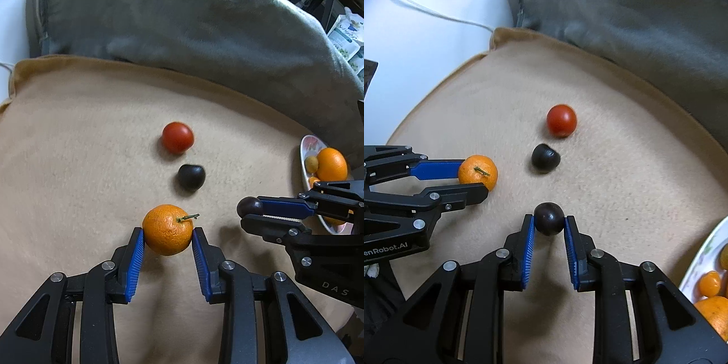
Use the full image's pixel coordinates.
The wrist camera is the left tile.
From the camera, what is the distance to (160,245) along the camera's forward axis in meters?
0.106

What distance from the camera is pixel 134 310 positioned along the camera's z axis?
0.107m

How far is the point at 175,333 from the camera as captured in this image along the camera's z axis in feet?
0.350

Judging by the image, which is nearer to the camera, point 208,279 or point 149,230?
point 208,279

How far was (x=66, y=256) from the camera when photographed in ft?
0.352

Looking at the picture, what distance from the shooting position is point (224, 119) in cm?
21.2

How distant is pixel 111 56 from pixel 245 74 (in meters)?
0.178

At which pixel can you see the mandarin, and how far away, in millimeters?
(167, 229), 106 millimeters

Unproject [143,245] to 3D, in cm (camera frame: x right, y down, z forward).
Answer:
(-2.5, 4.2, 10.8)

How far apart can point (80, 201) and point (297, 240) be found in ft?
0.547

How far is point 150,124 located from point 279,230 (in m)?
0.158

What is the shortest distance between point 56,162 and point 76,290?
0.412ft

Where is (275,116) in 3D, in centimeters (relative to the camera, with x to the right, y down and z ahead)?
(15.3, -10.6, 24.0)

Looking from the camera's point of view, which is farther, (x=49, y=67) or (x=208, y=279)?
(x=49, y=67)

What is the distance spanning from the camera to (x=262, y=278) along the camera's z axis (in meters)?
0.069

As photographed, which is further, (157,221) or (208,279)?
(157,221)

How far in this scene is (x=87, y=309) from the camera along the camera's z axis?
4.3 centimetres

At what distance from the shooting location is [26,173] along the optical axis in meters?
0.118
